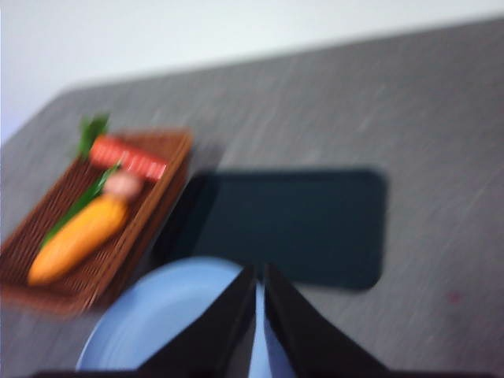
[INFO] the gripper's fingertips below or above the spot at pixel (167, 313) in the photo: above
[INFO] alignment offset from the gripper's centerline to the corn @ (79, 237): 221 millimetres to the left, 145 millimetres down
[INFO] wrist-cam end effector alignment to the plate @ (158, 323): 106 millimetres to the left, 197 millimetres down
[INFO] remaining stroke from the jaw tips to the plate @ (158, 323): 195 millimetres
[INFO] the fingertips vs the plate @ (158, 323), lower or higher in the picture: higher
